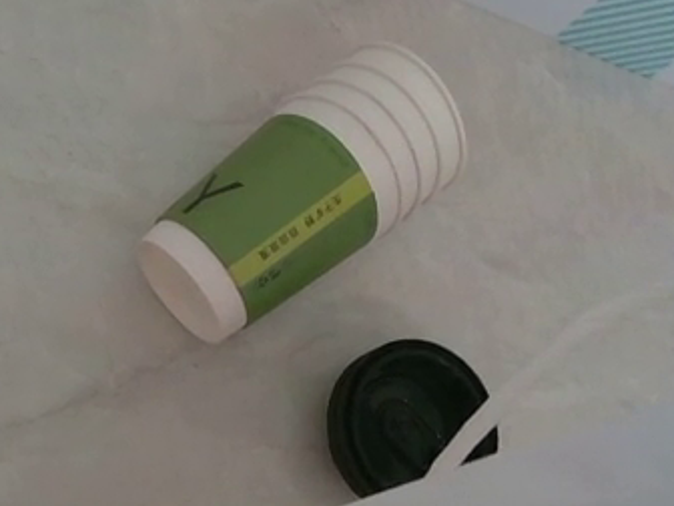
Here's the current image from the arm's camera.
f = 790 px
depth of the spot at pixel (x=237, y=169)
Answer in millimeters. Reply in plain English.
Roughly 367 mm.
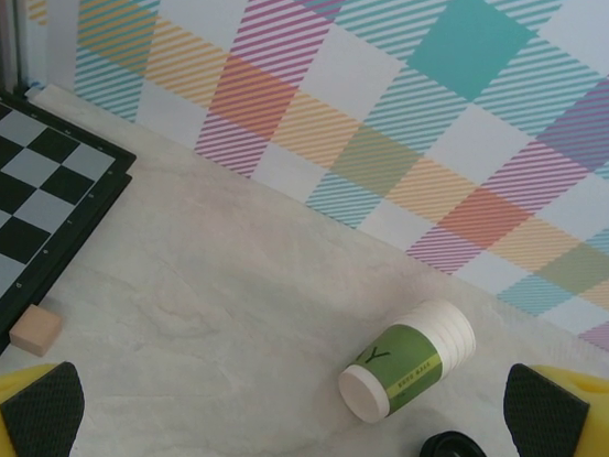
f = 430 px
depth of the spot at pixel (x=65, y=65)
Answer in millimeters. Reply in plain English.
Roughly 538 mm.
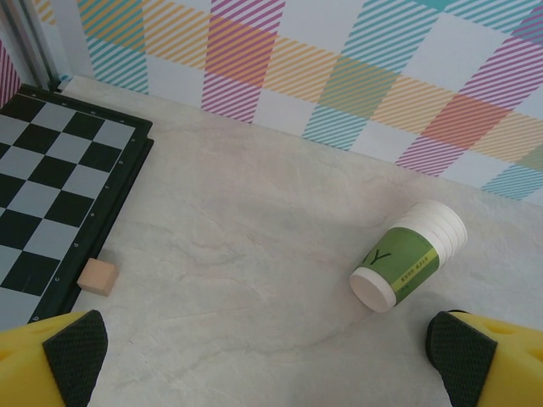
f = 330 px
depth of the spot at pixel (x=341, y=165)
Answer in millimeters. Reply in plain English.
Roughly 565 mm.
